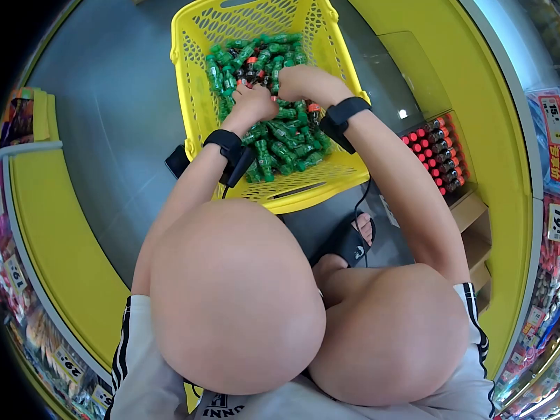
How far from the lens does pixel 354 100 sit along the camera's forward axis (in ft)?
0.754

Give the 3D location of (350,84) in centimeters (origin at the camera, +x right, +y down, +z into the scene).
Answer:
(11.2, -22.0, 31.2)

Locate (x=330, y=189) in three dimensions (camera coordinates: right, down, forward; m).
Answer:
(0.083, -0.034, 0.344)

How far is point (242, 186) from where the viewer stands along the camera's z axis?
0.507 metres

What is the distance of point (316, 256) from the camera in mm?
598

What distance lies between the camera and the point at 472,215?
0.410m

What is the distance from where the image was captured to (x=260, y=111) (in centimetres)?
30.7

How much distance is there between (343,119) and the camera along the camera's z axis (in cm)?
22.7

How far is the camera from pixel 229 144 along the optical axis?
0.267 metres

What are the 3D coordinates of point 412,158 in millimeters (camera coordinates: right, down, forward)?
(151, -62, 210)

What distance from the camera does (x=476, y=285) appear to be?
457 mm

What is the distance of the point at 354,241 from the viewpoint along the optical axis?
551mm
